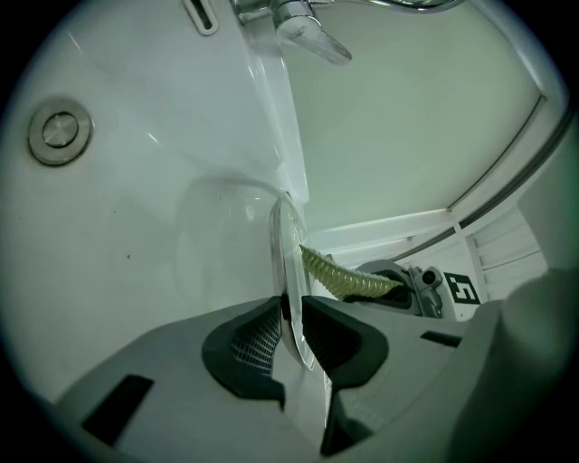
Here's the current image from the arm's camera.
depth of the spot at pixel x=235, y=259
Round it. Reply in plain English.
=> The spot at pixel x=235, y=259 sits 10 inches from the camera.
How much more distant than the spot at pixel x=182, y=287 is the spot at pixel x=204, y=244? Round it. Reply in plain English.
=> Depth-wise, the spot at pixel x=204, y=244 exceeds the spot at pixel x=182, y=287 by 2 inches.
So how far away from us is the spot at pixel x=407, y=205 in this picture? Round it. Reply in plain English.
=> From the viewpoint of this photo, the spot at pixel x=407, y=205 is 41 inches away.
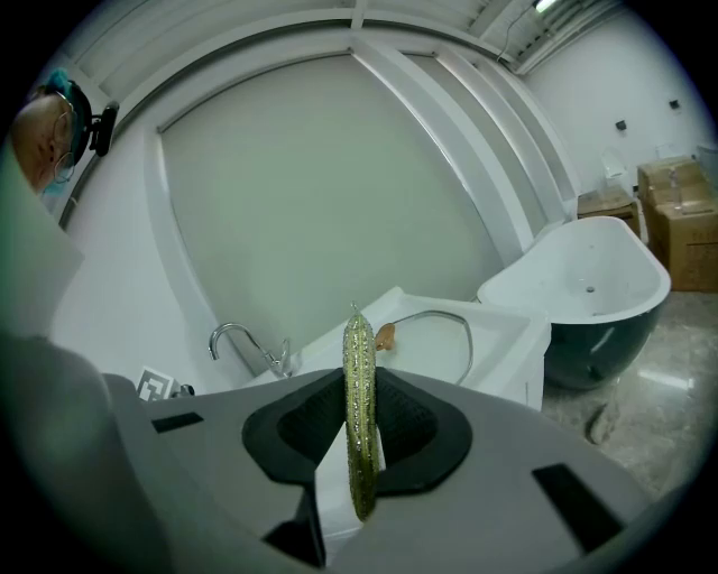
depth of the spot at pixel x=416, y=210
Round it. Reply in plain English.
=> The spot at pixel x=416, y=210 sits 33 inches from the camera.
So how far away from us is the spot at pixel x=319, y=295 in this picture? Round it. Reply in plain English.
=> From the viewpoint of this photo, the spot at pixel x=319, y=295 is 29 inches away.
